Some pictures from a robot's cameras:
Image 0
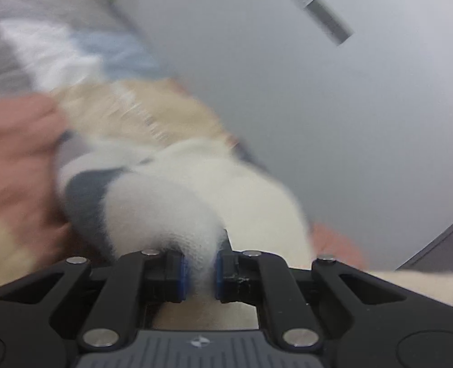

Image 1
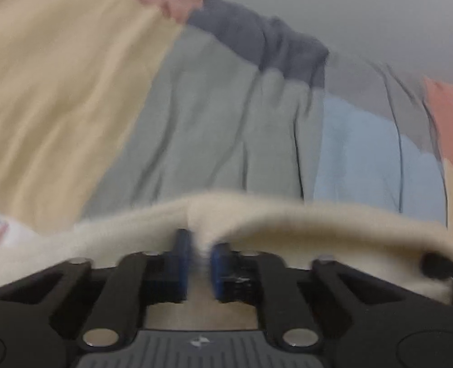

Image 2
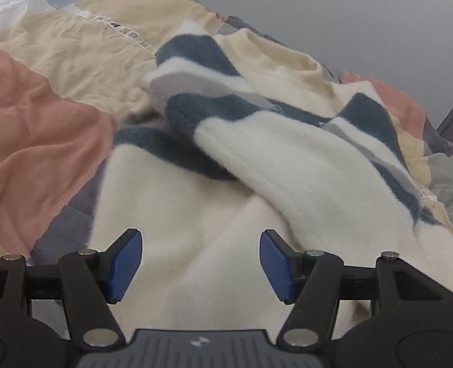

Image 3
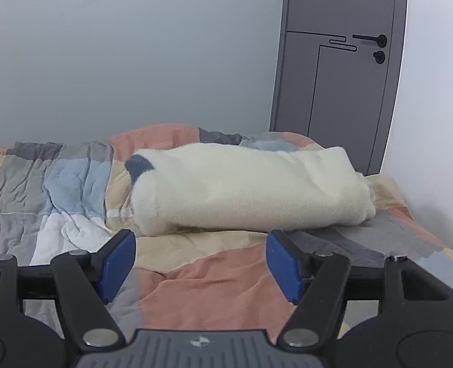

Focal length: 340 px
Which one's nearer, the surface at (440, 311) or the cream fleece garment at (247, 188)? The surface at (440, 311), I think.
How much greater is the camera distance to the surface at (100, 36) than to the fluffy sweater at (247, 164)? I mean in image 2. That's about 0.17 m.
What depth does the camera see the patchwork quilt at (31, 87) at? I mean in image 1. Approximately 0.18 m.
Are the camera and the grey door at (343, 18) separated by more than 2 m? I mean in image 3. No
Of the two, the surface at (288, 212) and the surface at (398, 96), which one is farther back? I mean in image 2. the surface at (398, 96)
